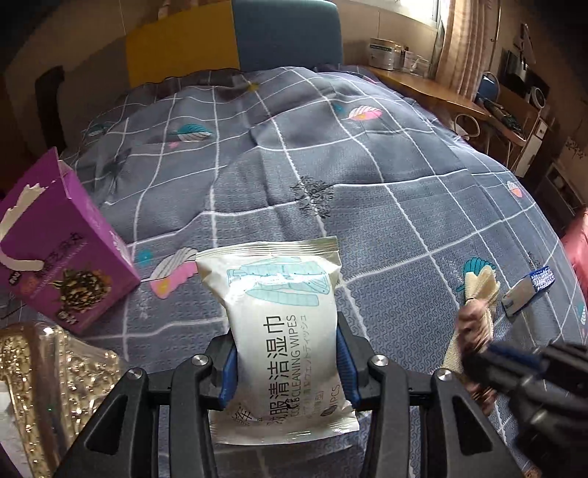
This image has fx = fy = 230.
* **the spot at x=251, y=257 depth from viewpoint:** 120 mm
* **3D distance between the grey checked bed quilt at x=368, y=206 and the spot at x=271, y=269:** 164 mm
* **farther one between the spot at x=294, y=204 and the spot at x=261, y=336:** the spot at x=294, y=204
* **closer to camera (the spot at x=378, y=311 vs the spot at x=359, y=231):** the spot at x=378, y=311
* **depth margin the grey checked bed quilt at x=368, y=206 over the spot at x=271, y=269:** 117 mm
